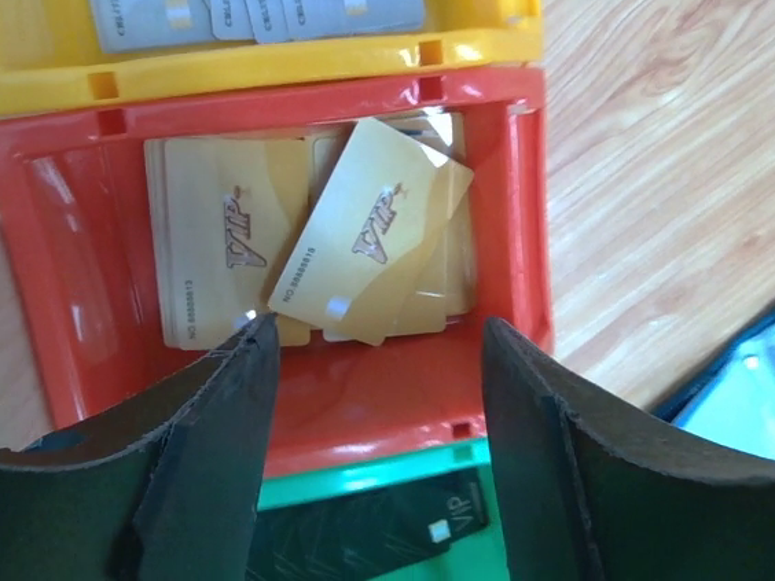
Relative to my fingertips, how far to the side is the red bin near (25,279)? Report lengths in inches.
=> left by 4.0 inches
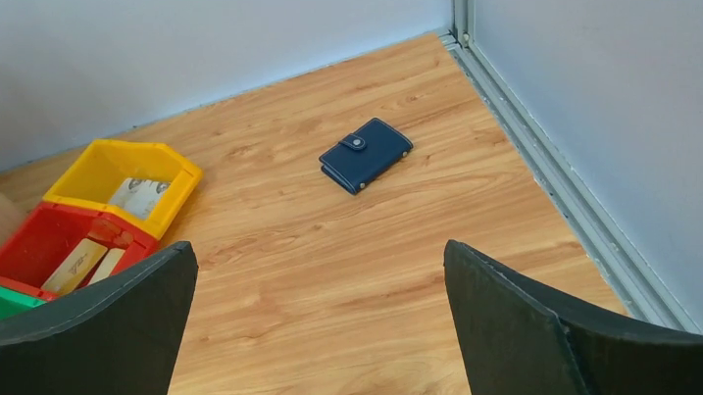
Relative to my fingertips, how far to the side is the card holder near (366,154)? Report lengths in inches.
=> right by 2.6 inches
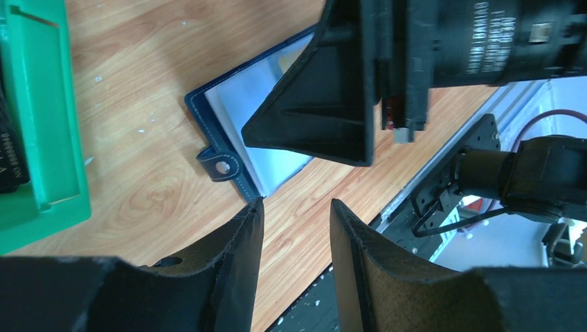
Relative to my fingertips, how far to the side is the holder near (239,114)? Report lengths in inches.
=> left by 1.8 inches
